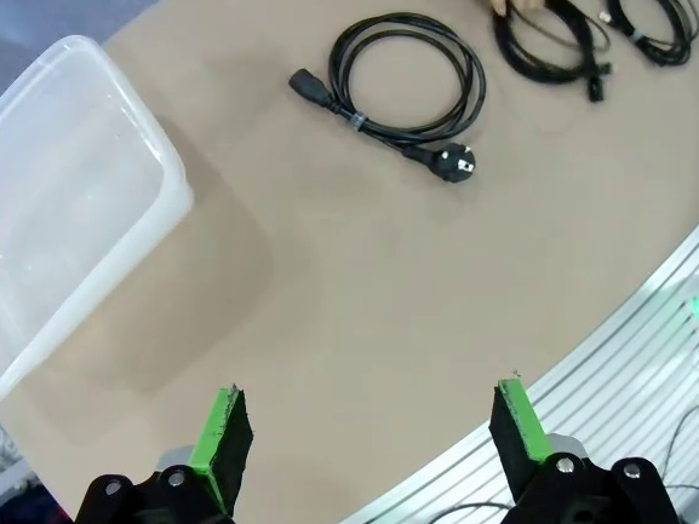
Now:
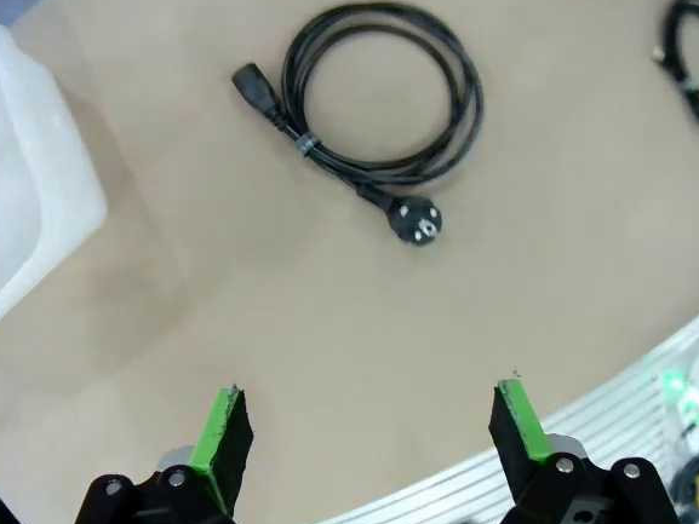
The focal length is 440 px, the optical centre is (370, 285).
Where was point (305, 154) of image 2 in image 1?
[359, 128]
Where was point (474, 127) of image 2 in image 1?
[482, 90]
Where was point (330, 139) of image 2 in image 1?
[374, 115]
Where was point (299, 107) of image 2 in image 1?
[346, 95]
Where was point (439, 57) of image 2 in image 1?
[442, 47]
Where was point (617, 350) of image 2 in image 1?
[640, 255]
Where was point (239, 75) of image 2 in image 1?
[295, 79]
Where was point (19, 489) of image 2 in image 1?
hidden
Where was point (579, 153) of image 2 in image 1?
[564, 100]
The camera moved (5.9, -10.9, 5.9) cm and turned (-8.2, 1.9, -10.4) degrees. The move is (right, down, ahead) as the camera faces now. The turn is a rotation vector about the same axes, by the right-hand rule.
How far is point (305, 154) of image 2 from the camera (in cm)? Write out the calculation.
In image 1: (359, 128)
Lens distortion: too large to triangulate
Depth by eye: about 32.0 cm
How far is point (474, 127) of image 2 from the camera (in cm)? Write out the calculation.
In image 1: (482, 90)
Lens distortion: too large to triangulate
Depth by eye: about 32.7 cm
